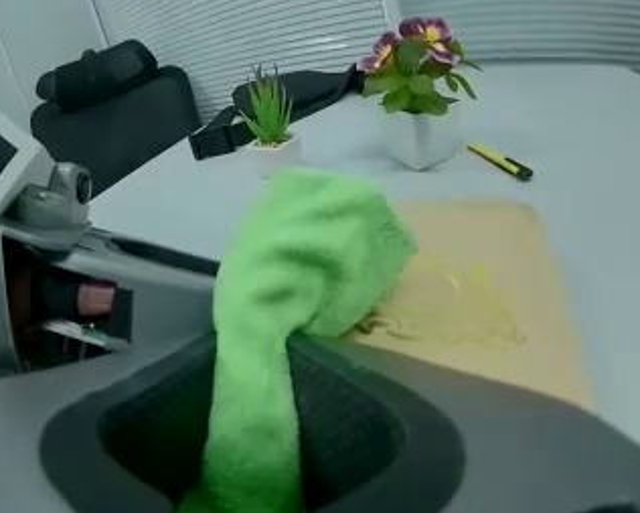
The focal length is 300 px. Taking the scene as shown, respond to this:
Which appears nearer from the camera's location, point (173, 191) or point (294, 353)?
point (294, 353)

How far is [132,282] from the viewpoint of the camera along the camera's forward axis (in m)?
0.09

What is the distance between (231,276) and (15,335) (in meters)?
0.08

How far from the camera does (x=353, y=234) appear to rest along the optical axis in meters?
0.13

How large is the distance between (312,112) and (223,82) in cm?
50.6

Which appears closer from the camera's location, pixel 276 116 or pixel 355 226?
pixel 355 226

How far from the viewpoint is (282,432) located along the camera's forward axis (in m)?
0.11

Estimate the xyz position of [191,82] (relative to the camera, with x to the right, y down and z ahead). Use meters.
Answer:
(-0.437, -0.600, 0.879)

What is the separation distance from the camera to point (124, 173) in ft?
2.61

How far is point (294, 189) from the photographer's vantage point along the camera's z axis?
12.5 cm

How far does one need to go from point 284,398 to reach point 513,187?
275 mm

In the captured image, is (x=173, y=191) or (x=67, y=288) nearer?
(x=67, y=288)

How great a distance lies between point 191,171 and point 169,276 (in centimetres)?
37.6

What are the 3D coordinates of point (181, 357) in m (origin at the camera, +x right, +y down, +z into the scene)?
(-0.041, 0.032, 0.087)

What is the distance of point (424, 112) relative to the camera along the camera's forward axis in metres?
0.27

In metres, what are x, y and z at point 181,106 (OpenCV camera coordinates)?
(-0.446, -0.482, 0.842)

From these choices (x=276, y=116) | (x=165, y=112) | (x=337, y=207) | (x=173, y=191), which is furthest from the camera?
(x=165, y=112)

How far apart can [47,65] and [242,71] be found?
121.3cm

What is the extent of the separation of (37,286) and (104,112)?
3.264 ft

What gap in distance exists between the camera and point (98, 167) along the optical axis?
75.7 centimetres

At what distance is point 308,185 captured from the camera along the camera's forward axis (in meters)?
0.12

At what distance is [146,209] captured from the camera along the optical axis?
350mm

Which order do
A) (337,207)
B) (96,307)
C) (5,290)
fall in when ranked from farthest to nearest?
(337,207), (96,307), (5,290)
